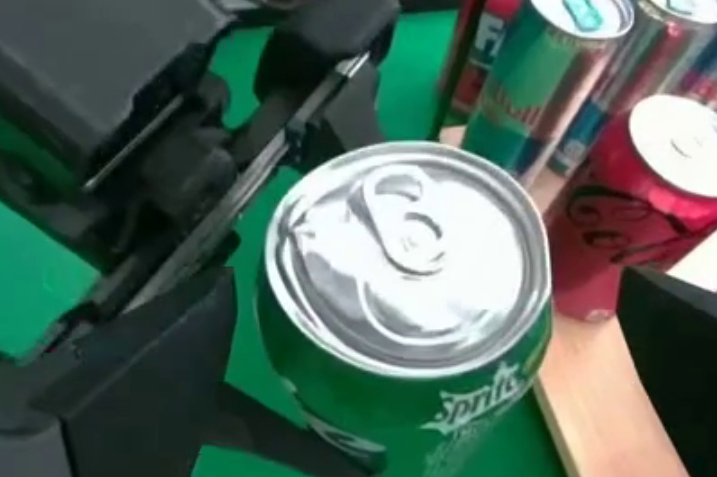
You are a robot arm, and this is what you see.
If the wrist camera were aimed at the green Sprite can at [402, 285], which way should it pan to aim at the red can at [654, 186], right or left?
right
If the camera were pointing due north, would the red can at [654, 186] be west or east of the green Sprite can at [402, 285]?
east
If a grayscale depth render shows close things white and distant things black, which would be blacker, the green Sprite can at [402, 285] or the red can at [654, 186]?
the red can
